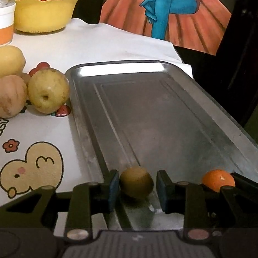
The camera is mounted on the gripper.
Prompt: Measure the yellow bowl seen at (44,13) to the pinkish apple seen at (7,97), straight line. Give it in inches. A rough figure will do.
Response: roughly 13 in

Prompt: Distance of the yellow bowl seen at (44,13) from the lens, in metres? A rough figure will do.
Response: 0.40 m from the camera.

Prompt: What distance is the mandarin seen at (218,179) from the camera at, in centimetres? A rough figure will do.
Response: Looks like 17 cm.

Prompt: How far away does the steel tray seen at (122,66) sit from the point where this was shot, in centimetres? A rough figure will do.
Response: It's about 35 cm away.

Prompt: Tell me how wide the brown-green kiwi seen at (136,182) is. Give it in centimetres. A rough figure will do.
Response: 3 cm wide.

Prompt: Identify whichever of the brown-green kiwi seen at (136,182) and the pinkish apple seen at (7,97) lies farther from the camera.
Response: The pinkish apple, I'd say.

